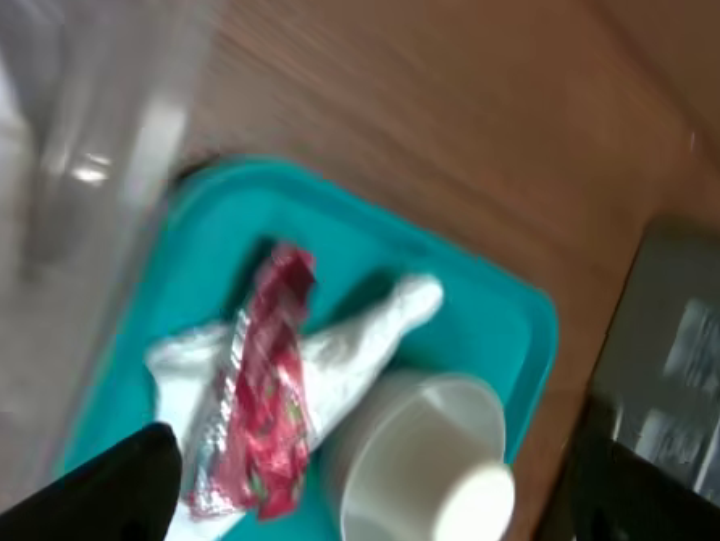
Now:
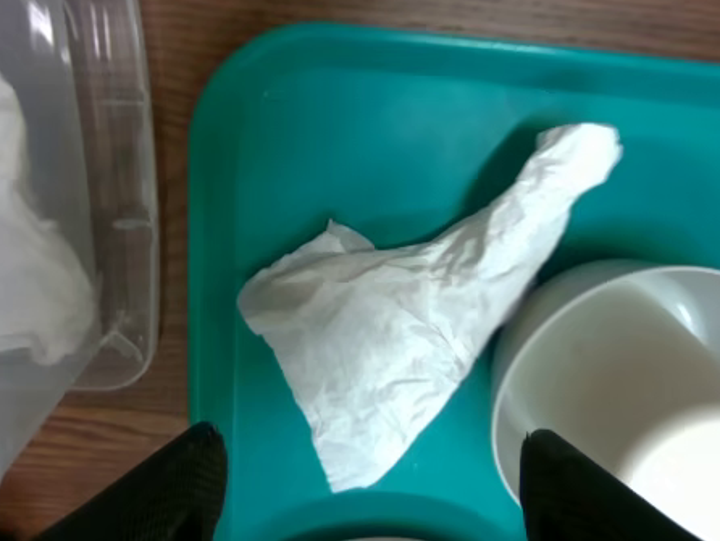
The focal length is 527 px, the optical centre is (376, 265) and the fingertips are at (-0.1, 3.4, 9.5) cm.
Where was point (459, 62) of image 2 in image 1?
[355, 216]
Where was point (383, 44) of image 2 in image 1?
[318, 191]
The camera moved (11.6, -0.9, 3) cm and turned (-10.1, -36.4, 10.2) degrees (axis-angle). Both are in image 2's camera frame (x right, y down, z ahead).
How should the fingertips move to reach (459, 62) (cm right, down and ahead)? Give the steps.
In image 1: (355, 216)
Lens distortion: small
Corrected for the turn = (355, 216) rotated by (10.1, 36.4, -10.2) degrees = (717, 67)
Disparity in x = 717 - 459 = 258 px
Pixels from centre = 717 - 376 = 341 px
Depth = (focal length * move right - pixels from centre * move ahead) / disparity = (527 * 11.6 - 341 * 3) / 258 = (6113.2 - 1023) / 258 = 5090.2 / 258 = 19.7 cm
Right of the camera = (x - centre x) * depth / focal length = (459 - 376) * 19.7 / 527 = 3.1 cm
Down from the camera = (y - centre y) * depth / focal length = (62 - 265) * 19.7 / 527 = -7.6 cm
From the fingertips = (right, down, depth) - fingertips = (3.1, -7.6, 19.7) - (-0.1, 3.4, 9.5) = (3.2, -11.0, 10.2) cm
Would closing now pinch that exact spot? no
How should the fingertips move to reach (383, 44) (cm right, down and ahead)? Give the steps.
In image 1: (318, 191)
Lens distortion: small
Corrected for the turn = (318, 191) rotated by (10.1, 36.4, -10.2) degrees = (660, 51)
Disparity in x = 660 - 383 = 277 px
Pixels from centre = 660 - 376 = 284 px
Depth = (focal length * move right - pixels from centre * move ahead) / disparity = (527 * 11.6 - 284 * 3) / 277 = (6113.2 - 852) / 277 = 5261.2 / 277 = 19.0 cm
Right of the camera = (x - centre x) * depth / focal length = (383 - 376) * 19.0 / 527 = 0.3 cm
Down from the camera = (y - centre y) * depth / focal length = (44 - 265) * 19.0 / 527 = -8.0 cm
From the fingertips = (right, down, depth) - fingertips = (0.3, -8.0, 19.0) - (-0.1, 3.4, 9.5) = (0.4, -11.4, 9.5) cm
Would closing now pinch that exact spot? no
